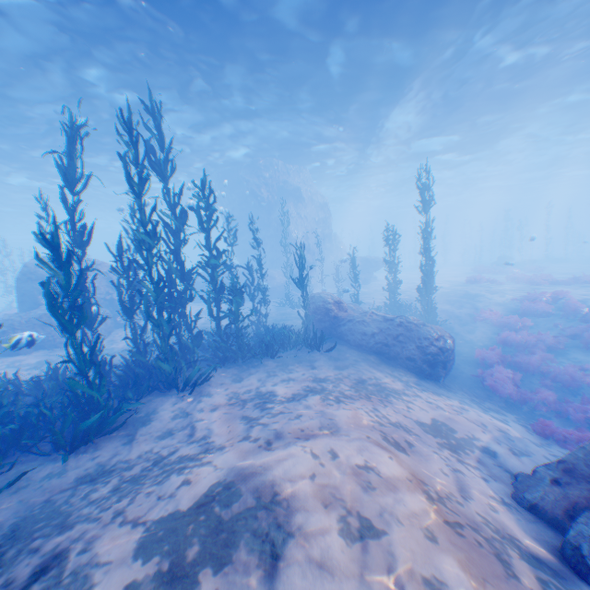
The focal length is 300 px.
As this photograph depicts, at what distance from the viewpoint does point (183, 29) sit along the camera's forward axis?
11586 millimetres

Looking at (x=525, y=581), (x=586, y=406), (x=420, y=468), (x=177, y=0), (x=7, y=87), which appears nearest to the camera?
(x=525, y=581)

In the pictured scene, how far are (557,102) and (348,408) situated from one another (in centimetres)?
2763

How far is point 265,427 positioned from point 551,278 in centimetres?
2598

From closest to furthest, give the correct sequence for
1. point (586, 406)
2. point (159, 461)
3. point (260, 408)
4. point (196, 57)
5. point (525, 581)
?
point (525, 581) < point (159, 461) < point (260, 408) < point (586, 406) < point (196, 57)

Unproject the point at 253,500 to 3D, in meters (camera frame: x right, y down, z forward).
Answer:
(-0.43, 2.16, 3.10)

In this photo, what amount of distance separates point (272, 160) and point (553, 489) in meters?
27.9

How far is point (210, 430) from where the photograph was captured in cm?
591

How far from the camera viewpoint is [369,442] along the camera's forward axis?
175 inches

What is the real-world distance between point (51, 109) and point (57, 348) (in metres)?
13.2

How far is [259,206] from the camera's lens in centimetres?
2867

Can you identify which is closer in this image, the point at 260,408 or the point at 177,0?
the point at 260,408

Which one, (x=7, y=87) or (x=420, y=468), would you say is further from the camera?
(x=7, y=87)

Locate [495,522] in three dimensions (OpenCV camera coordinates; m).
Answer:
(2.62, 2.97, 3.85)

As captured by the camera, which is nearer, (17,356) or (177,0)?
(177,0)

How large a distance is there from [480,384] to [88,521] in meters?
12.3

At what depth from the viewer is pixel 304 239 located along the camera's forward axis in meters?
28.1

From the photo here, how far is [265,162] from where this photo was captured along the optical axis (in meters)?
27.0

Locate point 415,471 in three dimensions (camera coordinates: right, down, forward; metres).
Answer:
(1.70, 2.50, 4.18)

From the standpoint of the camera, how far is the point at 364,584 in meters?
2.38

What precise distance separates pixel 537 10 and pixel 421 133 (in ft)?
40.0

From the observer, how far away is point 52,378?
8.09 m

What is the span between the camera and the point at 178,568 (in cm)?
254
